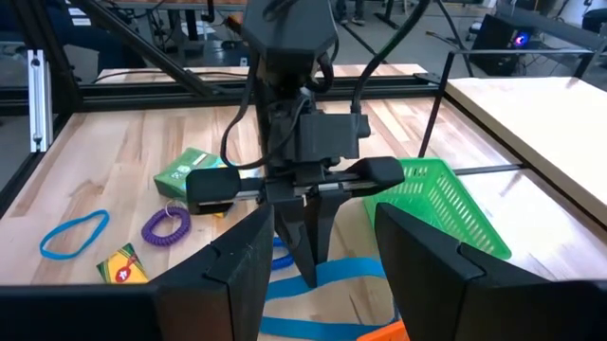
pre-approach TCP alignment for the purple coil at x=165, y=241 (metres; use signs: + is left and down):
+0.16, +0.13
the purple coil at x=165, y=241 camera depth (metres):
0.33
